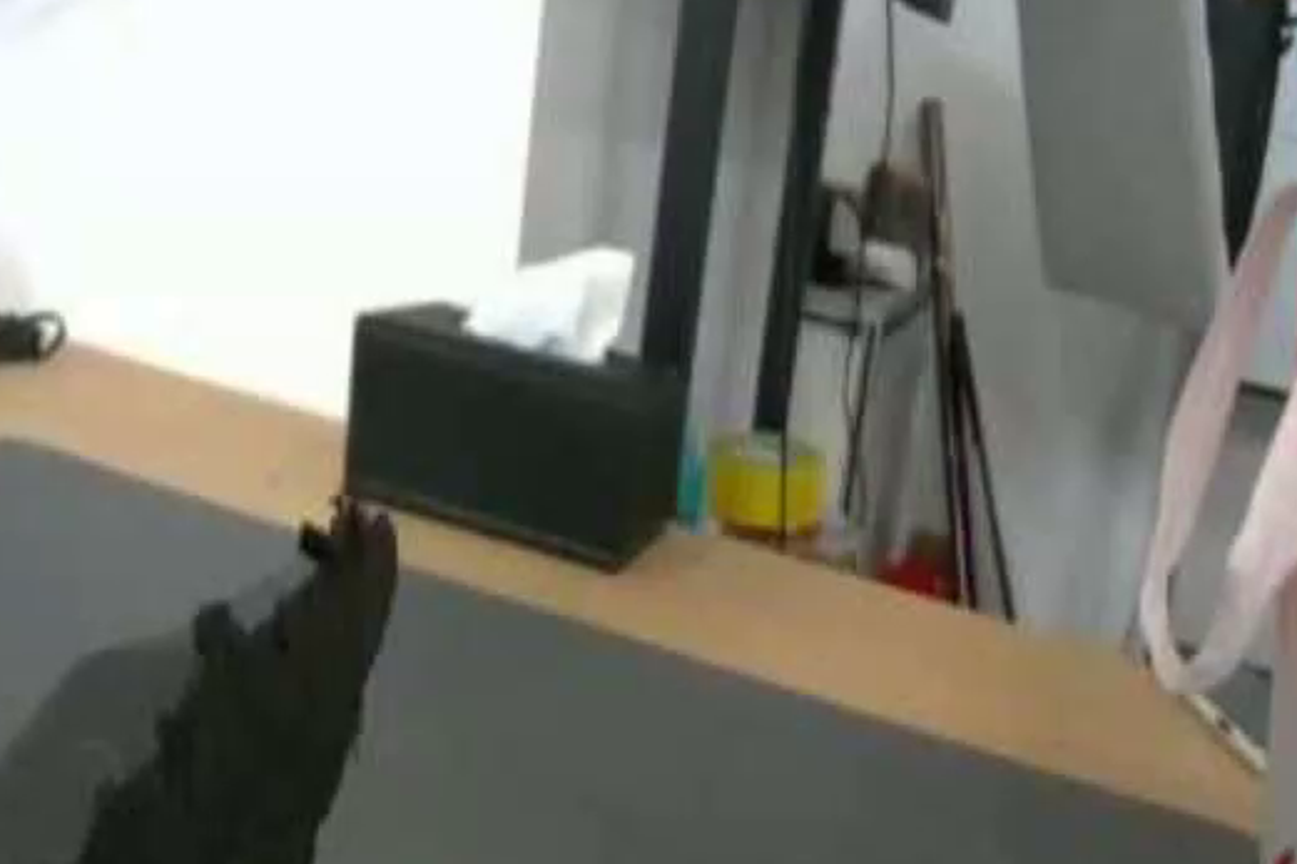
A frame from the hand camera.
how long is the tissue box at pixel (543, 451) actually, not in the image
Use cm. 22.2
